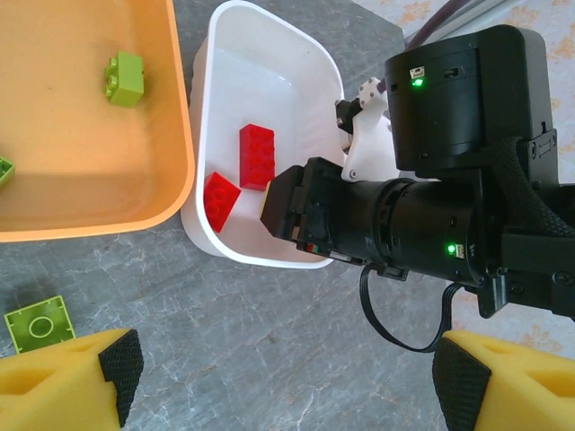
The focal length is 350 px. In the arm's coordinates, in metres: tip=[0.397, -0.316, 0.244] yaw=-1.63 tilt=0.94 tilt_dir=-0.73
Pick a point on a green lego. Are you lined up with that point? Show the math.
Green lego: at (124, 78)
Spot straight below the gripper: (95, 318)
Error right in the picture ~ -0.007 m, after correcting for the viewing angle (in raw pixels, the point is right of the landing spot)
Error up in the picture ~ 0.184 m
Picture right, in the arm's axes = (cos(yaw), sin(yaw)) = (cos(-1.63), sin(-1.63)) = (-0.059, -0.998)
Picture up, in the arm's axes = (-sin(yaw), cos(yaw)) = (0.998, -0.059)
Move = error right * picture right + error up * picture up = -0.007 * (-0.059, -0.998) + 0.184 * (0.998, -0.059) = (0.184, -0.004) m
Goal = tip + move = (0.397, -0.316) + (0.184, -0.004) = (0.581, -0.320) m
Length of the move = sqrt(0.184**2 + (-0.004)**2) = 0.184 m
Lined up (within 0.02 m)? 0.184 >= 0.02, so no
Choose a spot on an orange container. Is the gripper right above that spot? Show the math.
Orange container: at (184, 153)
Spot straight below the gripper: (95, 318)
Error right in the picture ~ 0.035 m
Error up in the picture ~ 0.121 m
Picture right, in the arm's axes = (cos(yaw), sin(yaw)) = (cos(-1.63), sin(-1.63)) = (-0.059, -0.998)
Picture up, in the arm's axes = (-sin(yaw), cos(yaw)) = (0.998, -0.059)
Move = error right * picture right + error up * picture up = 0.035 * (-0.059, -0.998) + 0.121 * (0.998, -0.059) = (0.119, -0.042) m
Goal = tip + move = (0.397, -0.316) + (0.119, -0.042) = (0.516, -0.358) m
Length of the move = sqrt(0.119**2 + (-0.042)**2) = 0.126 m
Lined up (within 0.02 m)? 0.126 >= 0.02, so no
